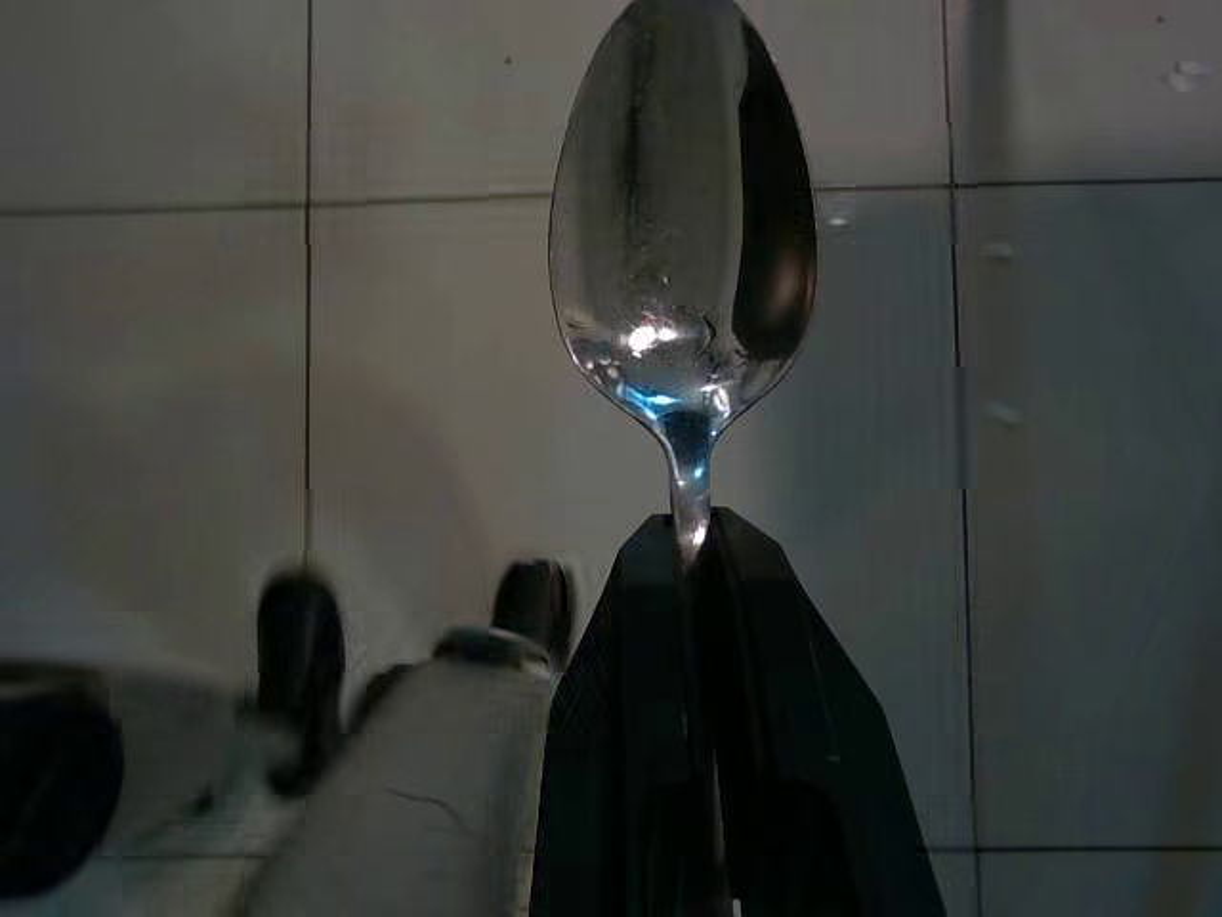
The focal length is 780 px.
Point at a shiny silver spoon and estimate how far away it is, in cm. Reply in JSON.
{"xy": [680, 249], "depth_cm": 11.1}
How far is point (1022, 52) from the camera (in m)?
0.691
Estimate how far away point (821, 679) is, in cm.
7.3
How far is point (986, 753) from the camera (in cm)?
65.2
